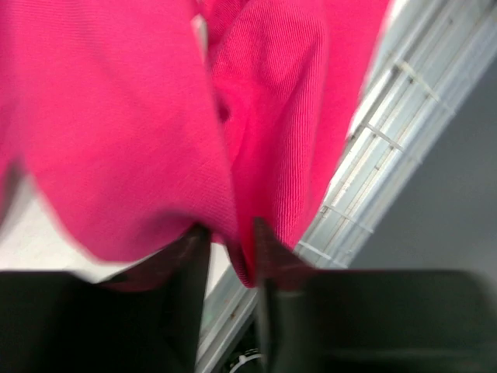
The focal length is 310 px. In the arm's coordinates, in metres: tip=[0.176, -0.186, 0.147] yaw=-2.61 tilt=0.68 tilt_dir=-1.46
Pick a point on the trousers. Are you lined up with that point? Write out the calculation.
Trousers: pixel (116, 116)
Where the gripper would land if lowered straight down: (231, 223)
Offset right in the picture ≈ -0.052 m
Offset up in the picture ≈ 0.049 m
Picture right, in the arm's axes = (cos(yaw), sin(yaw)) = (cos(-2.61), sin(-2.61)) = (-0.862, -0.507)
Picture up, in the arm's axes = (-sin(yaw), cos(yaw)) = (0.507, -0.862)
Move = offset right × picture right + offset up × picture up = -0.052 × (-0.862, -0.507) + 0.049 × (0.507, -0.862) = (0.070, -0.016) m
New position = tip + move = (0.176, -0.186) + (0.070, -0.016) = (0.246, -0.202) m
Length of the move = √(0.070² + (-0.016)²) = 0.072 m
Lined up (within 0.02 m)? 0.072 ≥ 0.02, so no
